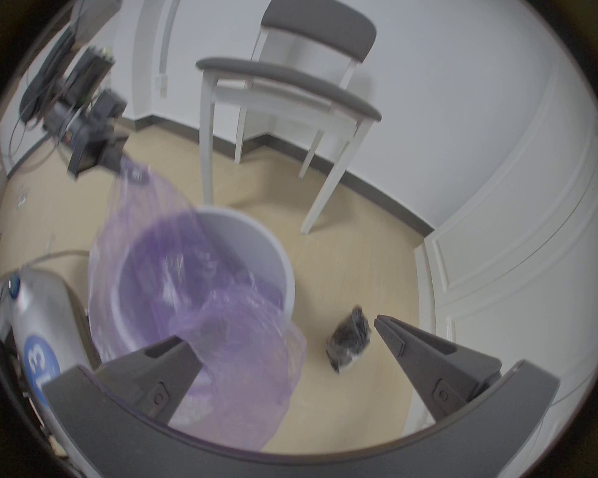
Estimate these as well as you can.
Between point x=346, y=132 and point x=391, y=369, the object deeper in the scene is point x=391, y=369.
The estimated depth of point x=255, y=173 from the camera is 71.4 cm.
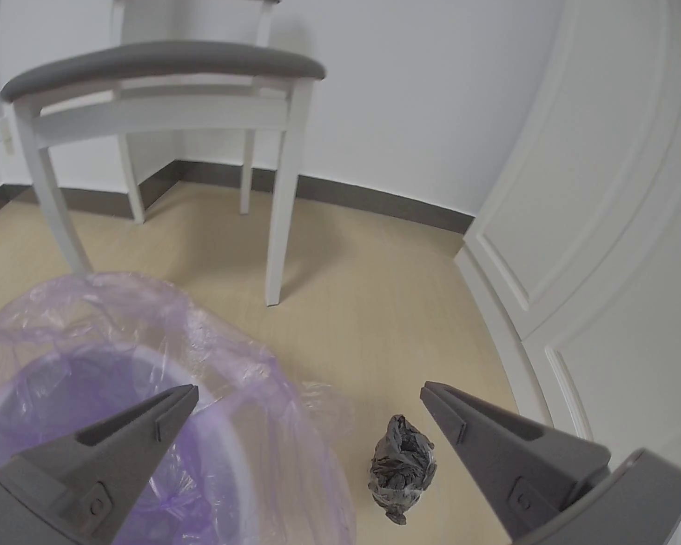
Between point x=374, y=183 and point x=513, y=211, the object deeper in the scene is point x=374, y=183.
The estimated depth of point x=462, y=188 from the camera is 87.5 cm.
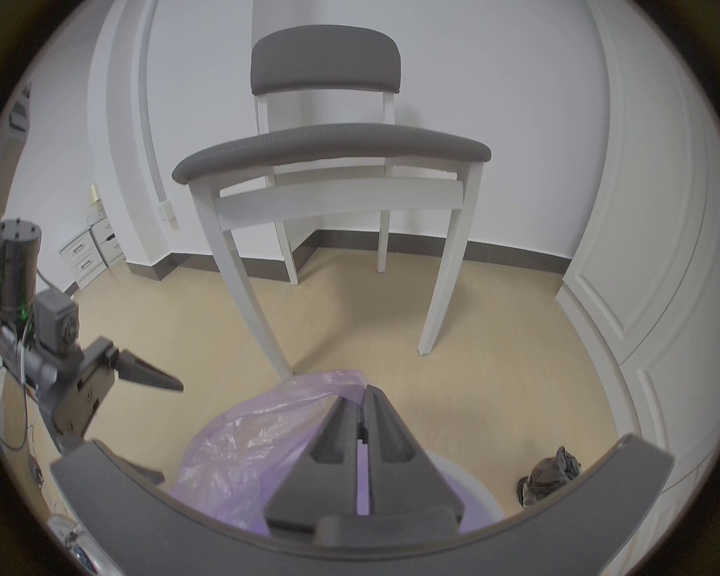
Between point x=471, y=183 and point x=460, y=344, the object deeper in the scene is point x=460, y=344.
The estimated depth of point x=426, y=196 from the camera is 22.4 cm.
